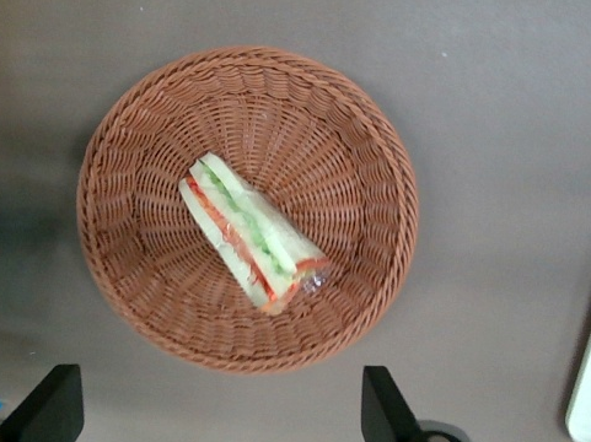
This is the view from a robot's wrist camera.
To place the sandwich at the basket located at (x=358, y=141), the robot would have to move it horizontally to the right in the image.
Vertical direction in the photo, the sandwich to the basket located at (x=358, y=141): up.
